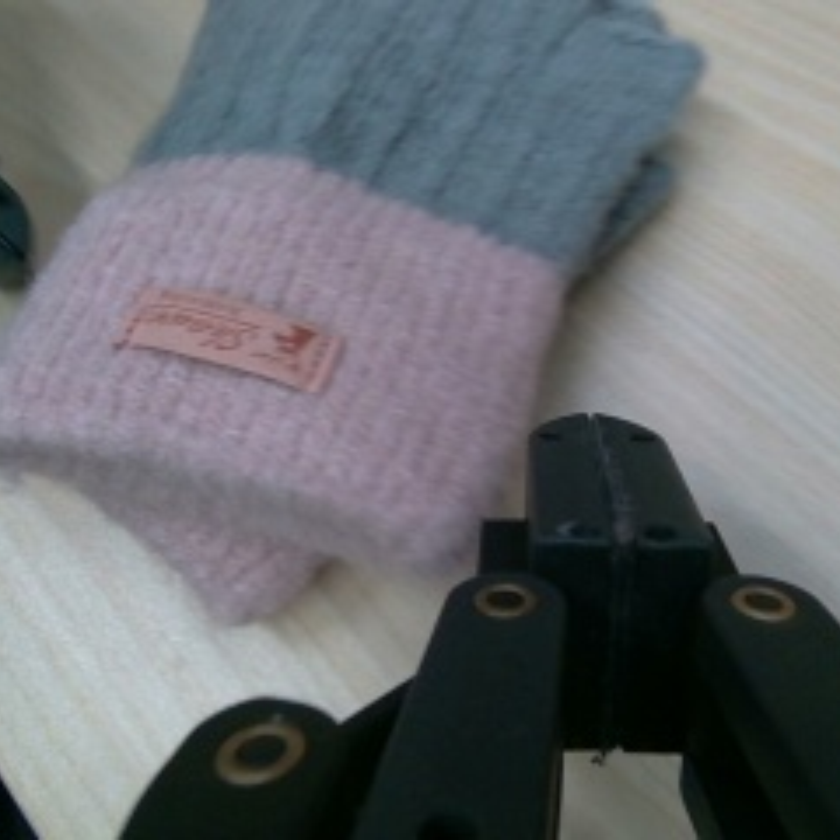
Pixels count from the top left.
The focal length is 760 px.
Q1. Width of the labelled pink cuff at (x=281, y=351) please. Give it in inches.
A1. 3.2 inches

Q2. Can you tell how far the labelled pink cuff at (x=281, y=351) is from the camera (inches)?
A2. 4.6 inches

